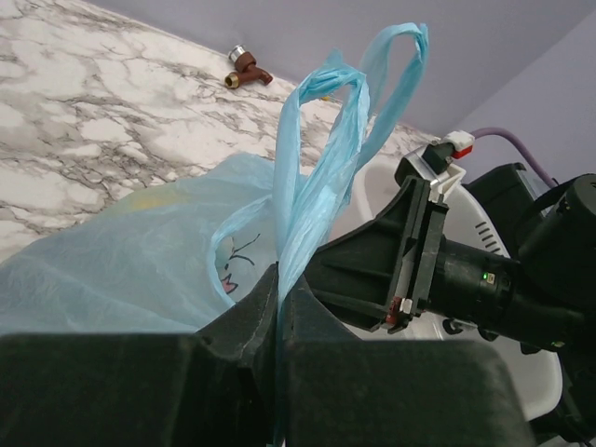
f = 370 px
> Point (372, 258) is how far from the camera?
The camera is 24.0 centimetres from point (372, 258).
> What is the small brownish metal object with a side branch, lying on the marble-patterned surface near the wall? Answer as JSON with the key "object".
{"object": "pipe fitting"}
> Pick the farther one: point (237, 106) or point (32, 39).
Point (237, 106) is further.
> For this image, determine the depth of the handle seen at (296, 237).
12.7 centimetres from the camera.
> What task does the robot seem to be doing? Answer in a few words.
Handling a light blue plastic bag
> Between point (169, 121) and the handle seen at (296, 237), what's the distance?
approx 47.0 centimetres
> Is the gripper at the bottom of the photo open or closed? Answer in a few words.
Closed, pinching something thin
